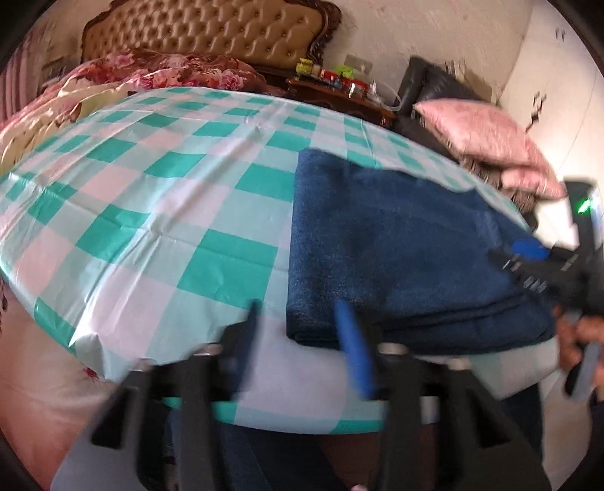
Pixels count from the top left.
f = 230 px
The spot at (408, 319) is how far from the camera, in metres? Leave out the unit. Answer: 0.128
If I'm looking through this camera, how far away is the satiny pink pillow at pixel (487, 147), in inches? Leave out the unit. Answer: 25.1
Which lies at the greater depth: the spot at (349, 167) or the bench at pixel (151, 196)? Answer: spot at (349, 167)
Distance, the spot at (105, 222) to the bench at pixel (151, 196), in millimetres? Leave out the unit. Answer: 51
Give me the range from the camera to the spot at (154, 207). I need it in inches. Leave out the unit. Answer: 6.8
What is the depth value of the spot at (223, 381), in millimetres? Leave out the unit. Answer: 65
